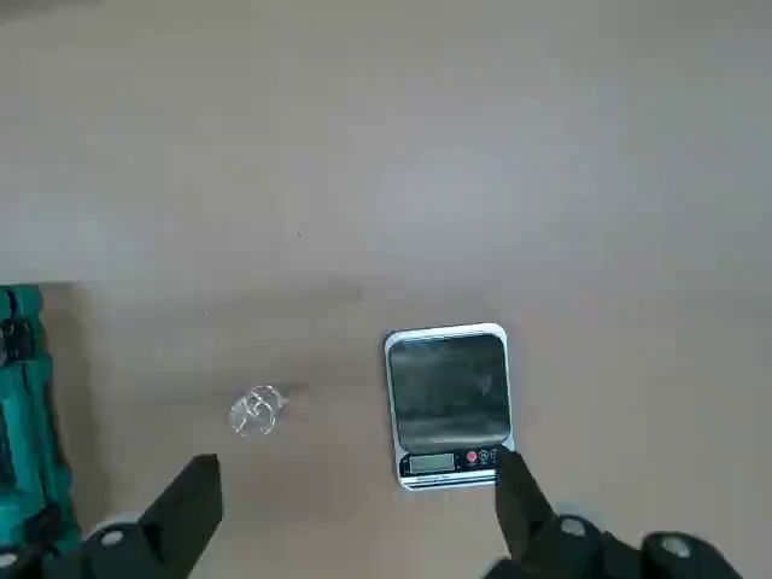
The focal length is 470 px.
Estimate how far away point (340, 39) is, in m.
0.537
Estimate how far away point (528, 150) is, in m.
0.553
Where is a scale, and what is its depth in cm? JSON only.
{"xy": [446, 373], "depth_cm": 55.9}
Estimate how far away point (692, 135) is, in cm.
55.3
